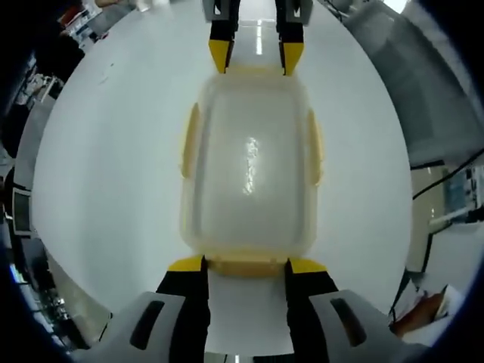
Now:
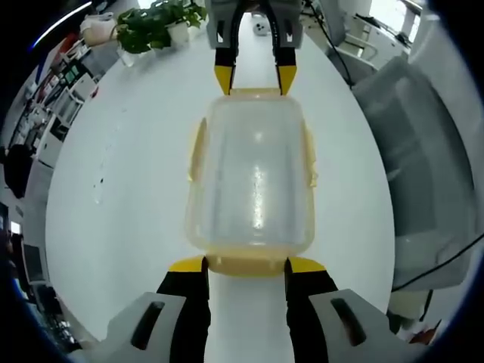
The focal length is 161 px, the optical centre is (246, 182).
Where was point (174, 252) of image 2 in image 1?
[173, 76]
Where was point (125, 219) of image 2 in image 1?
[129, 76]
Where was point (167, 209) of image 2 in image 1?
[176, 54]
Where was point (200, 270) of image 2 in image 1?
on the gripper
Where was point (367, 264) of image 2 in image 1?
[372, 108]
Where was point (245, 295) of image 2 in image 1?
[242, 98]
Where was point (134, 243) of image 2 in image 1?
[133, 86]
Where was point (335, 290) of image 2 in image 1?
on the gripper
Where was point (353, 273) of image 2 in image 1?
[360, 108]
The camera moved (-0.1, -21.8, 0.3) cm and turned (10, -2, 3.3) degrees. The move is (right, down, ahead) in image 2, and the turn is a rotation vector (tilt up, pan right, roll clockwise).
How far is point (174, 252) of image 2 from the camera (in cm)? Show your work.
In image 1: (173, 76)
Lens distortion: too large to triangulate
Estimated depth ≈ 20.4 cm
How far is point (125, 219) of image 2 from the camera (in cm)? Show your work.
In image 1: (129, 76)
Lens distortion: too large to triangulate
Estimated depth ≈ 22.6 cm
